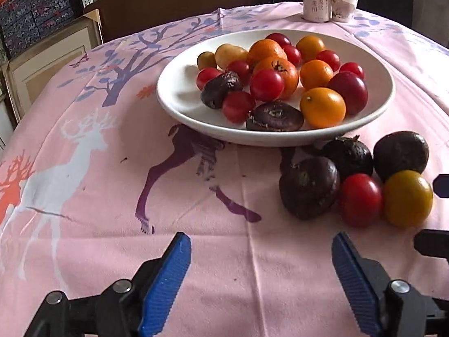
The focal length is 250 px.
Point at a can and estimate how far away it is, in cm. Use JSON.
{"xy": [316, 3], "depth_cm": 46.6}
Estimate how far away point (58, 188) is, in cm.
19.3
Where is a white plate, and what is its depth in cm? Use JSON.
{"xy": [182, 96], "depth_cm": 25.8}
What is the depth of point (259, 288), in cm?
13.5
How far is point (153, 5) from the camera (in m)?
0.940
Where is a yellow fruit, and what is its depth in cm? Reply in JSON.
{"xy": [407, 198], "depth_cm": 13.5}
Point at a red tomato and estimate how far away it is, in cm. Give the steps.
Position in the image: (360, 199)
Edges: (360, 173), (360, 228)
Size in pixels = 228 - 173 = 55 px
True size ≈ 3.4 cm
Depth = focal length · true size / size in pixels = 250 · 3.4 / 55 = 15.5 cm
